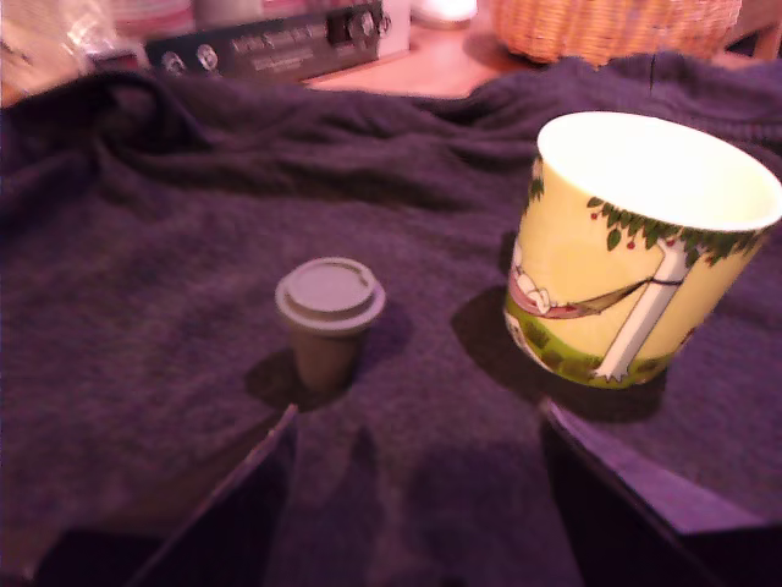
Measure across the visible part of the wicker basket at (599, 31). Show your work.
Actual size ~ 20.3 cm
Edges: (495, 33), (726, 33)
Apparent size = 726 - 495 = 231 px
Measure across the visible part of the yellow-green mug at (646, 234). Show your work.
Actual size ~ 10.6 cm
Edges: (614, 387), (671, 122)
Apparent size = sqrt((671 - 614)**2 + (387 - 122)**2) = 271 px
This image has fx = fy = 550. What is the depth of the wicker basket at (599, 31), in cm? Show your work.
Depth = focal length * actual size / apparent size = 550 * 20.3 / 231 = 48.3 cm
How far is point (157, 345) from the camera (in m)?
0.210
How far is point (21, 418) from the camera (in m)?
0.179
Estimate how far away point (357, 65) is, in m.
0.490
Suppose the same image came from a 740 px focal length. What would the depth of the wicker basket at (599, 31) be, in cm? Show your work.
Depth = focal length * actual size / apparent size = 740 * 20.3 / 231 = 65.0 cm
